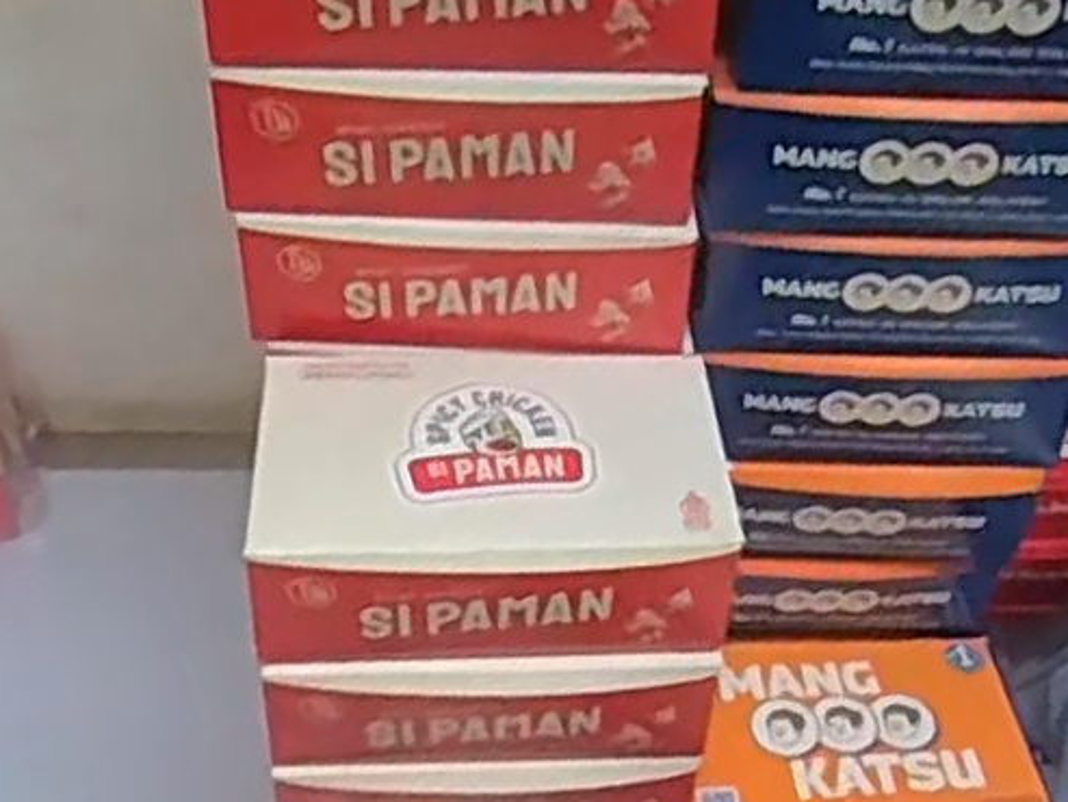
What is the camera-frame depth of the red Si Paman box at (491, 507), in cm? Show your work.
Opposite edges: (243, 532), (743, 532)
Actual size across the view: about 19.5 cm
Size in pixels = 743 - 243 = 500 px
Focal length: about 1450 px
Depth = focal length * actual size / size in pixels = 1450 * 19.5 / 500 = 56.5 cm
